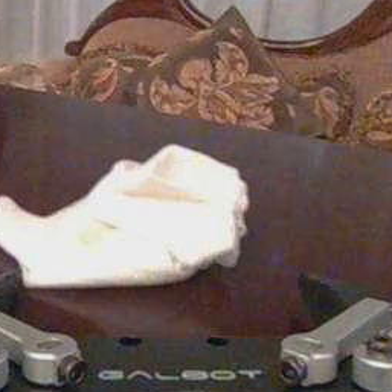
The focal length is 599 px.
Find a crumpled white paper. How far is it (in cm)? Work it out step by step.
Pixel: (124, 220)
Edges: (16, 259), (247, 191)
Size in pixels = √((247 - 16)² + (259 - 191)²) = 241 px
Physical size ≈ 9.8 cm
Depth = focal length · physical size / size in pixels = 599 · 9.8 / 241 = 24.4 cm
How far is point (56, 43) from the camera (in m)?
2.621
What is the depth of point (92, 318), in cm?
20.5
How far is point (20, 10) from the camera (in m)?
2.645
